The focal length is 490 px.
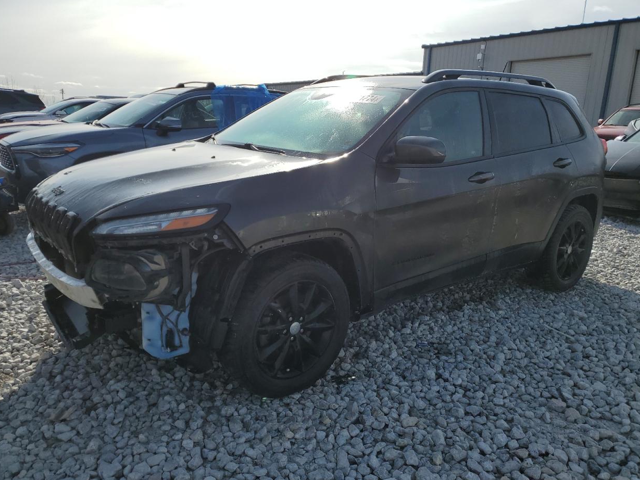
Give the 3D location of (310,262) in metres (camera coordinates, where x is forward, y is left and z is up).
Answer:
(2.76, 0.05, -0.12)

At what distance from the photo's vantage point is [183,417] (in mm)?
2749

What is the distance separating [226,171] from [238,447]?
1.45 meters

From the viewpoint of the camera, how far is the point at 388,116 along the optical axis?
10.3ft

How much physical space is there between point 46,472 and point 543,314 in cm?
380

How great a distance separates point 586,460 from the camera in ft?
8.22

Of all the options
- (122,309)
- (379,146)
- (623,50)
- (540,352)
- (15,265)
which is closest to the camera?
(122,309)

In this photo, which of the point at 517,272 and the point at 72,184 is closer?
the point at 72,184

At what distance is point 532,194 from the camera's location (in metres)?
4.01

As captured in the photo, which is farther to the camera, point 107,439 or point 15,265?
point 15,265

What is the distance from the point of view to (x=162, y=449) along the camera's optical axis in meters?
2.48

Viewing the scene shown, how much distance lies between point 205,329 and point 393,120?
1.71 meters

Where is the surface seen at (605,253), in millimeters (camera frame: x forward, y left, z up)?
(6201, -3581, -166)

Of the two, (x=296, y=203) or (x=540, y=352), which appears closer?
(x=296, y=203)

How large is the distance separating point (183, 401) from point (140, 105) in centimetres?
511

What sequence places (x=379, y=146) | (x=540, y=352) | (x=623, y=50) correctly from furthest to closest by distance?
1. (x=623, y=50)
2. (x=540, y=352)
3. (x=379, y=146)

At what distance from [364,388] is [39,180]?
4.93m

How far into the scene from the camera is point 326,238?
110 inches

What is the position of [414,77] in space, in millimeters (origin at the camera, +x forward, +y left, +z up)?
(3709, -711, 1217)

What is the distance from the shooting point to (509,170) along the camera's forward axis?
149 inches

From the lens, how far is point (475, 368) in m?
3.35

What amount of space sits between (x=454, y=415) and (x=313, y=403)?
31.9 inches

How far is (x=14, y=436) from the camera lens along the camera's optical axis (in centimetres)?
258
